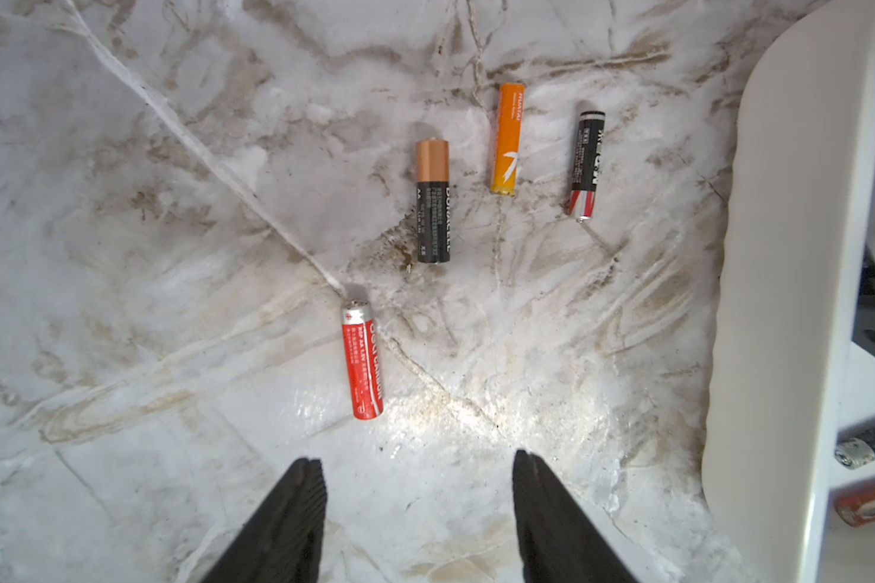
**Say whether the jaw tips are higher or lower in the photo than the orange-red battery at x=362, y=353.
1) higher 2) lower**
2) lower

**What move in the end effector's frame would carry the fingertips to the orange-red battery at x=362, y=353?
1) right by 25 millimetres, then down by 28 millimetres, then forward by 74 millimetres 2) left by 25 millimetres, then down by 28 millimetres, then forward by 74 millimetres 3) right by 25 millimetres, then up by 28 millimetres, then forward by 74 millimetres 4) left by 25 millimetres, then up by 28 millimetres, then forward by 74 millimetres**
2) left by 25 millimetres, then down by 28 millimetres, then forward by 74 millimetres

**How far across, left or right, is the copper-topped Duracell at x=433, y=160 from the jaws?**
Right by 5 millimetres

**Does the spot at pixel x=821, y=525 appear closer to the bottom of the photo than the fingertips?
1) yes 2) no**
1) yes

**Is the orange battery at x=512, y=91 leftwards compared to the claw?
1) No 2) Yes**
1) No

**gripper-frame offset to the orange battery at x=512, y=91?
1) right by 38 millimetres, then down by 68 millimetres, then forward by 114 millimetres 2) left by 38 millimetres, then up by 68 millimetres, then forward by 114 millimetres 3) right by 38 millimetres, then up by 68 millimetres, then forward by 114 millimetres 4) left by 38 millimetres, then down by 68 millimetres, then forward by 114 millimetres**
3) right by 38 millimetres, then up by 68 millimetres, then forward by 114 millimetres

